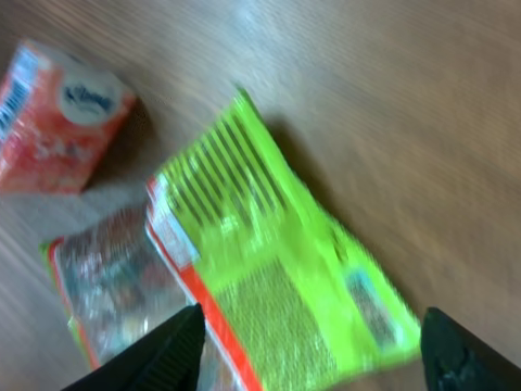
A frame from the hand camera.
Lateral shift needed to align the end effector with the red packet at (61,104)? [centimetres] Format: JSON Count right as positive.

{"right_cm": -12.2}

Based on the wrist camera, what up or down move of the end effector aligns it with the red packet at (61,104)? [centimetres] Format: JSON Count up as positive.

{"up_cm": 4.0}

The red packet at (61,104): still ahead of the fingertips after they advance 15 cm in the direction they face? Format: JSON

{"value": false}

